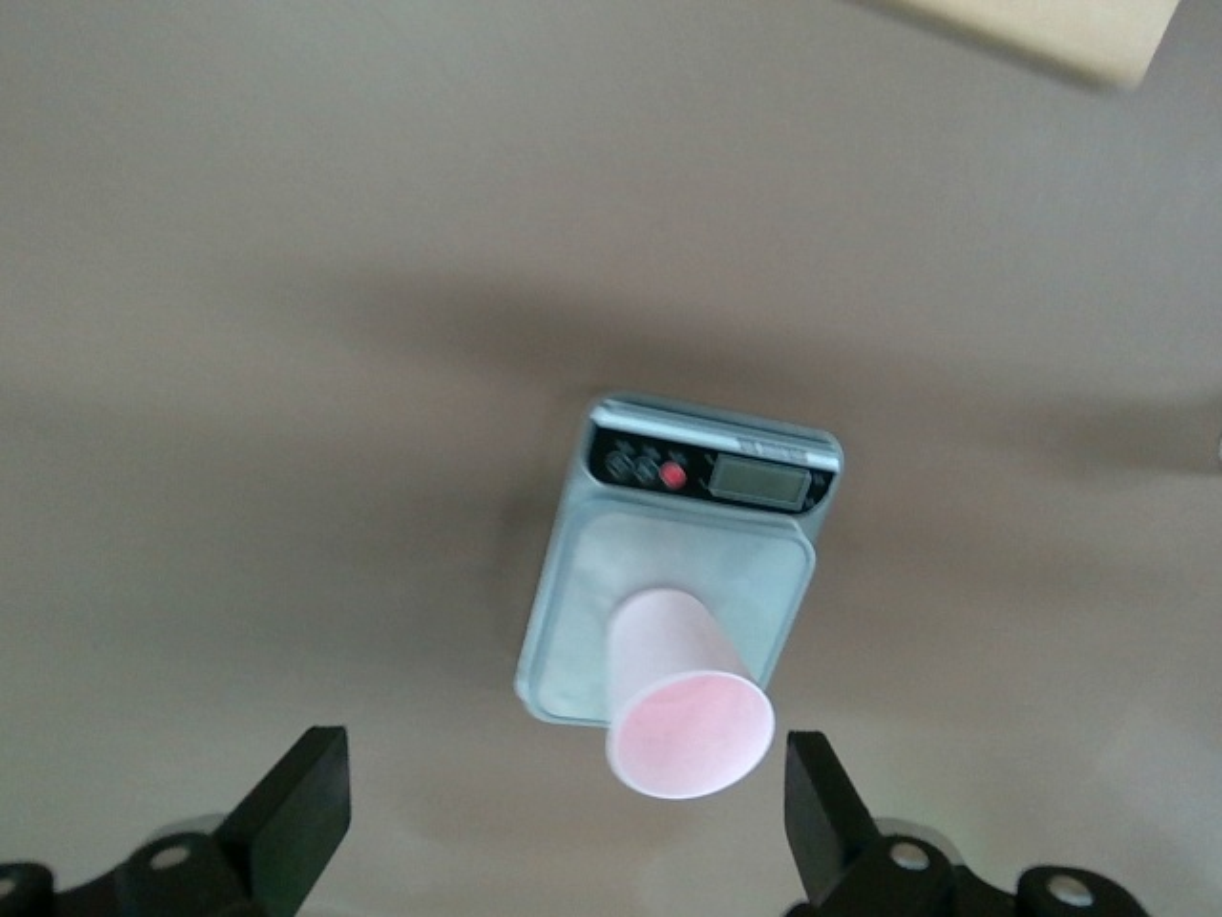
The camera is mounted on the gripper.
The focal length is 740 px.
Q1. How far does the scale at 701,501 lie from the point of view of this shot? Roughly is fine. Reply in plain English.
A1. The distance between the camera and the scale at 701,501 comes out to 39 cm.

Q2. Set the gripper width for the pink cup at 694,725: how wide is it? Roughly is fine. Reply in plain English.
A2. The pink cup at 694,725 measures 7 cm across.

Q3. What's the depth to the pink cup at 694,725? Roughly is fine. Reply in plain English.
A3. The distance between the lens and the pink cup at 694,725 is 33 cm.

